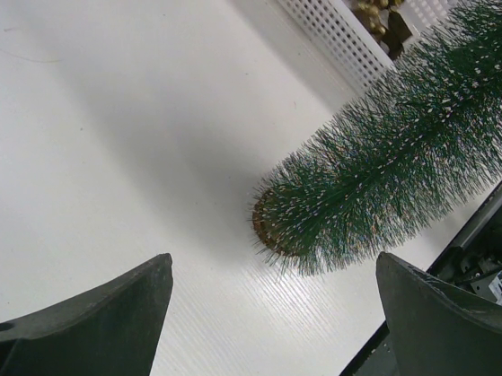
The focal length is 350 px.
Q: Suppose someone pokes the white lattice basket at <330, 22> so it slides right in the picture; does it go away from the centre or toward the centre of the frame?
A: Away from the centre.
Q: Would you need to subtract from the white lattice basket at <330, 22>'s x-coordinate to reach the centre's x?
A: Yes.
